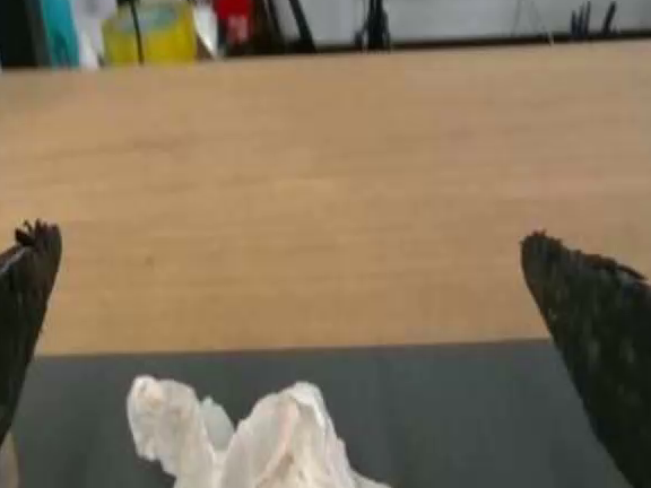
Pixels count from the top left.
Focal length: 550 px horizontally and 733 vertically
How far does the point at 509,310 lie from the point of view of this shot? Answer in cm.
about 25.8 cm

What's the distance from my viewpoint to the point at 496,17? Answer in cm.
about 273.8 cm

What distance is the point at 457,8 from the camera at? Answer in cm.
about 270.0 cm

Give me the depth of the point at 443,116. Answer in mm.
about 381 mm

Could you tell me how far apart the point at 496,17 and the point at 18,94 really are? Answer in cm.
about 267.9 cm

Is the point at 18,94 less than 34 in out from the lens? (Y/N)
Y

